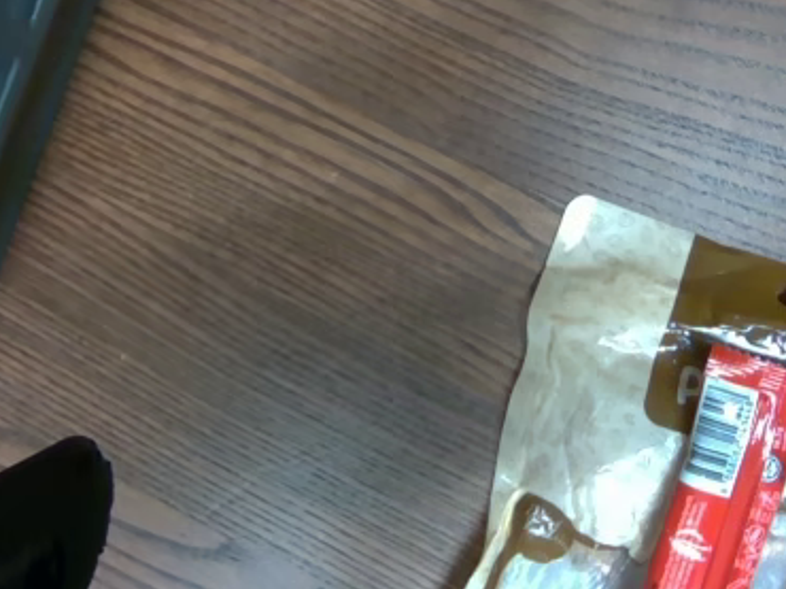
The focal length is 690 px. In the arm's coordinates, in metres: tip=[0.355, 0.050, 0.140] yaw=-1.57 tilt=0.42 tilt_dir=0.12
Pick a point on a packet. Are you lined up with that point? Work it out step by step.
Packet: pixel (653, 294)
Where the gripper would land: (482, 313)
Gap right in the picture ≈ 0.058 m
Gap up in the picture ≈ 0.008 m
Picture right, in the arm's axes = (cos(yaw), sin(yaw)) = (cos(-1.57), sin(-1.57)) = (0.001, -1.000)
Picture up, in the arm's axes = (-sin(yaw), cos(yaw)) = (1.000, 0.001)
Move = gap right * picture right + gap up * picture up = 0.058 * (0.001, -1.000) + 0.008 * (1.000, 0.001) = (0.008, -0.058) m
New position = tip + move = (0.355, 0.050) + (0.008, -0.058) = (0.363, -0.008) m
Length of the move = sqrt(0.008^2 + (-0.058)^2) = 0.059 m
Lined up (within 0.02 m)? 0.059 >= 0.02, so no
